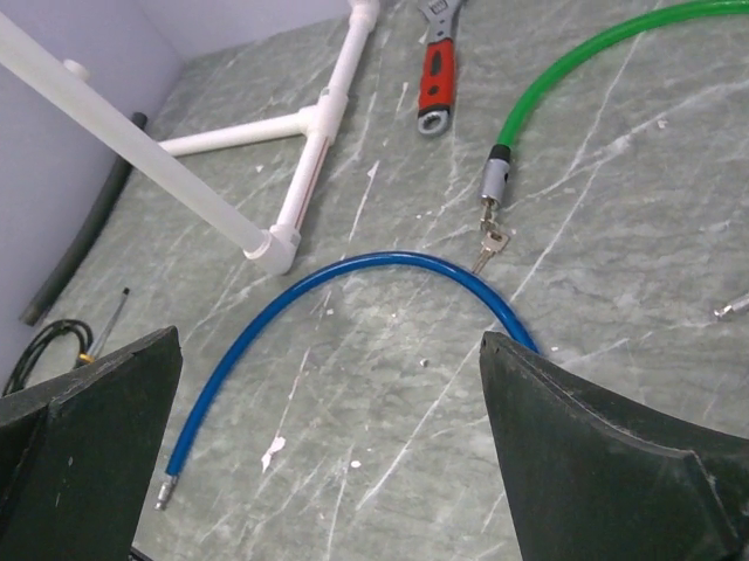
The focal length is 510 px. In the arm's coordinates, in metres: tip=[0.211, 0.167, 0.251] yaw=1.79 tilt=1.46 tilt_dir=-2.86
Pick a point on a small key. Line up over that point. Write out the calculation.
Small key: at (494, 240)
Going straight down, the gripper lands at: (532, 485)
Gap right in the image: about 0.007 m (measured in the arm's xy plane; from this camera angle, the point appears left of the landing spot)
Gap up in the image: about 0.191 m
Image right, in the arm's axes = (cos(yaw), sin(yaw)) = (cos(1.79), sin(1.79)) = (-0.217, 0.976)
Image up, in the arm's axes = (-sin(yaw), cos(yaw)) = (-0.976, -0.217)
Move = gap right * image right + gap up * image up = 0.007 * (-0.217, 0.976) + 0.191 * (-0.976, -0.217) = (-0.188, -0.035) m
Target = tip + move = (0.211, 0.167) + (-0.188, -0.035) = (0.023, 0.132) m
Distance to move = sqrt((-0.188)^2 + (-0.035)^2) = 0.191 m
Lined up before the move (within 0.02 m)? 0.191 >= 0.02, so no
